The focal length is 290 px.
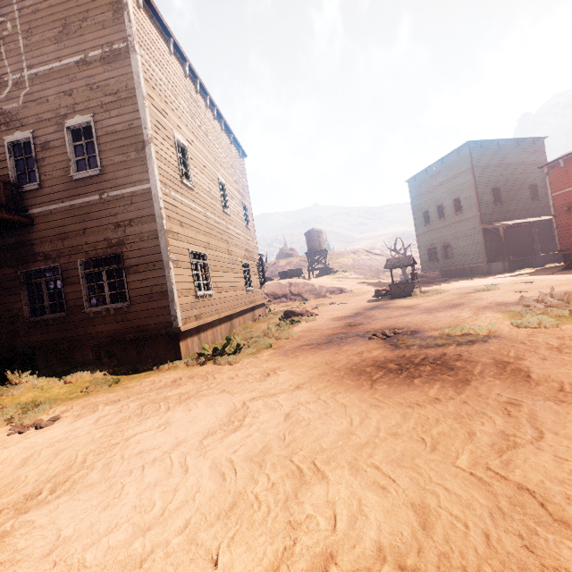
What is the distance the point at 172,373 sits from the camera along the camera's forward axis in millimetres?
7012

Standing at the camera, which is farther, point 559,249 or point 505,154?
point 505,154

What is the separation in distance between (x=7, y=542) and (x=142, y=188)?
764 cm

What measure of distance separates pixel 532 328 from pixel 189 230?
948 centimetres

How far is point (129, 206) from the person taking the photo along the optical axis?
26.4 ft

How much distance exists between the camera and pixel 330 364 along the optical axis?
5.70 meters

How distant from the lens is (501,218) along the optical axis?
2411cm

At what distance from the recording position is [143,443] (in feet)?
11.6

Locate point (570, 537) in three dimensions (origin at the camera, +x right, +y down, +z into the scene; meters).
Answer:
(1.61, 1.42, 1.62)

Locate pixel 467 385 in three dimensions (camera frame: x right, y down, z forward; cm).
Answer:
(239, 131, 375)

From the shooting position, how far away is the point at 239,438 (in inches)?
130

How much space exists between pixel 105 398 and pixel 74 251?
15.7 ft

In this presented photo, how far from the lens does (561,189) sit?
19.0 meters

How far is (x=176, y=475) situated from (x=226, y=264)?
10.4 meters

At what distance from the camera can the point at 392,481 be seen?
2.25 metres

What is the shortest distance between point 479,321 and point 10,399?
11.1 metres

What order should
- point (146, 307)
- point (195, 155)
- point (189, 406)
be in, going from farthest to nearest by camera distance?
point (195, 155) → point (146, 307) → point (189, 406)

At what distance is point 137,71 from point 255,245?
464 inches

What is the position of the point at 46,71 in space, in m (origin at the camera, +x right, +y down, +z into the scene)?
(-6.94, -6.21, 8.30)

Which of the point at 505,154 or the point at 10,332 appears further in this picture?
the point at 505,154

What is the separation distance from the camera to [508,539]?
166cm

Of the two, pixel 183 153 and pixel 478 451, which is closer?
pixel 478 451

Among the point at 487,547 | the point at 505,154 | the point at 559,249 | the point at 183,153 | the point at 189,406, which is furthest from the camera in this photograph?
the point at 505,154
